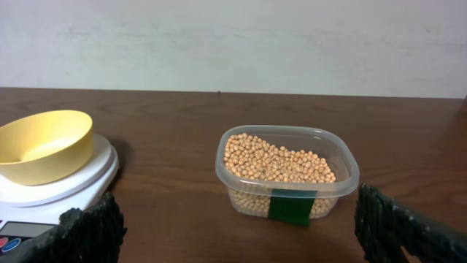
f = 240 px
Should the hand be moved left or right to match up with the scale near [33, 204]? My answer: left.
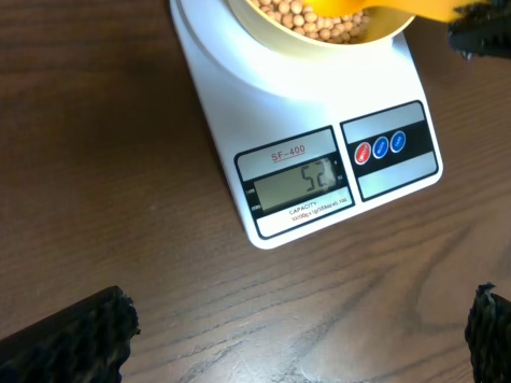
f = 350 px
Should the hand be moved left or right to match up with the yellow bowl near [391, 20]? My answer: right.
